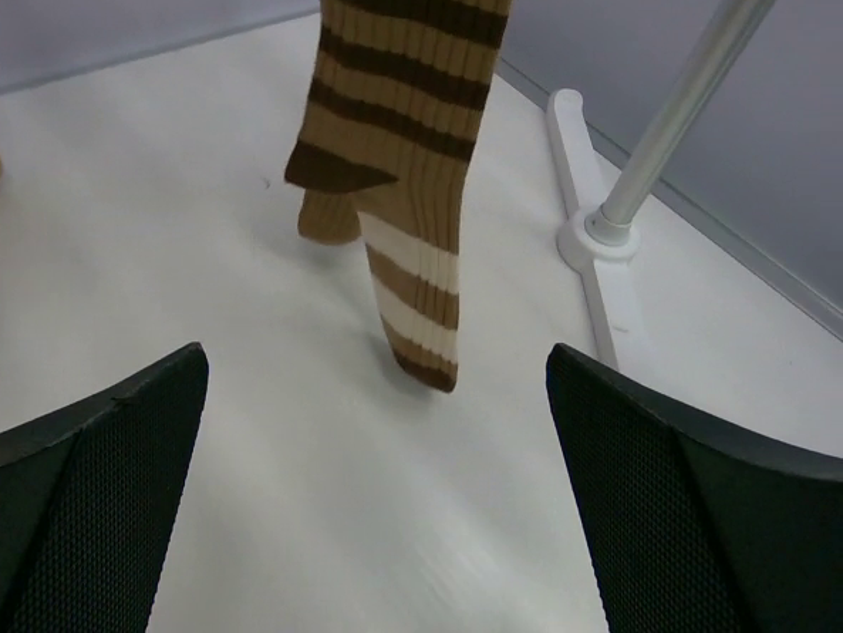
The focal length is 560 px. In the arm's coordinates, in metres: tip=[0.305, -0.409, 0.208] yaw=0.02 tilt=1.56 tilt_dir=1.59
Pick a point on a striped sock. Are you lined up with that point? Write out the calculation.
Striped sock: at (414, 20)
Going straight down, the gripper lands at: (333, 551)
Offset right in the picture ≈ 0.008 m
Offset up in the picture ≈ 0.120 m
Picture right, in the arm's axes = (cos(yaw), sin(yaw)) = (cos(0.02), sin(0.02)) = (1.000, 0.020)
Picture up, in the arm's axes = (-sin(yaw), cos(yaw)) = (-0.020, 1.000)
Move = offset right × picture right + offset up × picture up = 0.008 × (1.000, 0.020) + 0.120 × (-0.020, 1.000) = (0.006, 0.120) m
Target = tip + move = (0.305, -0.409) + (0.006, 0.120) = (0.311, -0.289) m
Length of the move = √(0.006² + 0.120²) = 0.120 m
Lined up (within 0.02 m)? 0.120 ≥ 0.02, so no
